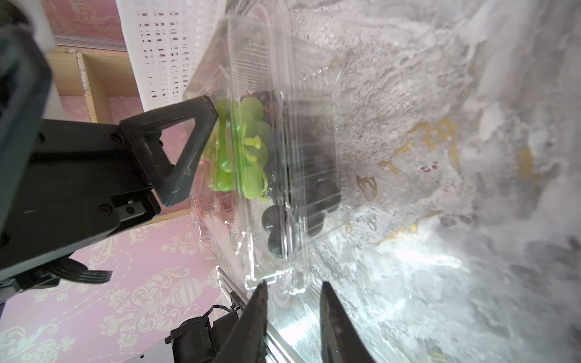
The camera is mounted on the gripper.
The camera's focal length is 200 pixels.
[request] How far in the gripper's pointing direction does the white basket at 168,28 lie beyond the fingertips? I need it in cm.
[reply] 19.4 centimeters
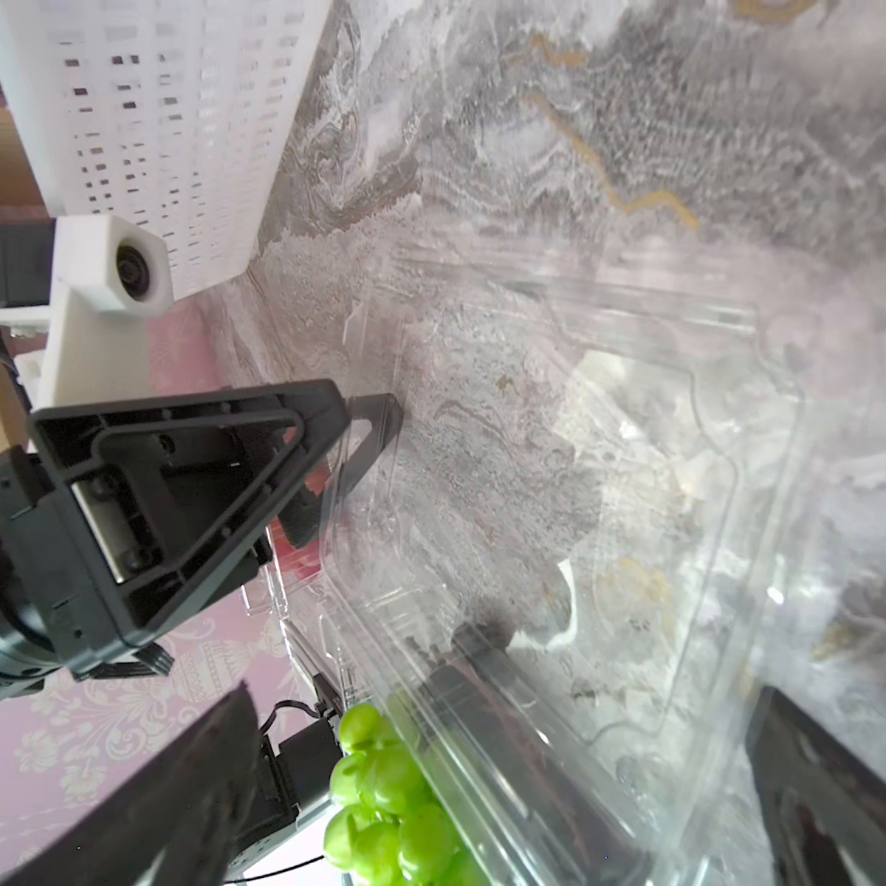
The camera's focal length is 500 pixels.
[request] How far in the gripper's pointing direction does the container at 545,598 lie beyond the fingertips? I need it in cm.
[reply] 7.3 centimeters
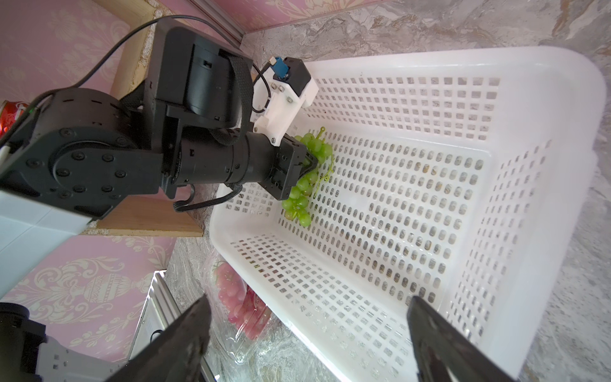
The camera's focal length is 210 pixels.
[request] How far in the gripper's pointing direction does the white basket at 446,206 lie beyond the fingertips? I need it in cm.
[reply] 14.6 centimeters
